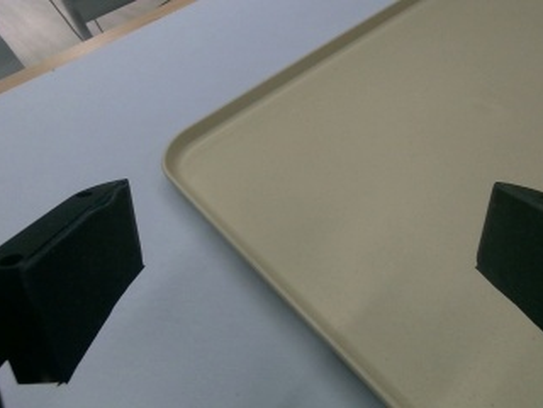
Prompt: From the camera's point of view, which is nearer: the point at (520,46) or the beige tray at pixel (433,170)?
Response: beige tray at pixel (433,170)

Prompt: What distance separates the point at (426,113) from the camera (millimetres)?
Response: 247

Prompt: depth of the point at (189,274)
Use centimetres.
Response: 20.0

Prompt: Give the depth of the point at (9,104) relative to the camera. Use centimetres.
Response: 36.4

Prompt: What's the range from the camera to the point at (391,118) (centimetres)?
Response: 25.0

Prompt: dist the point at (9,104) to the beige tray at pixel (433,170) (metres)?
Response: 0.388

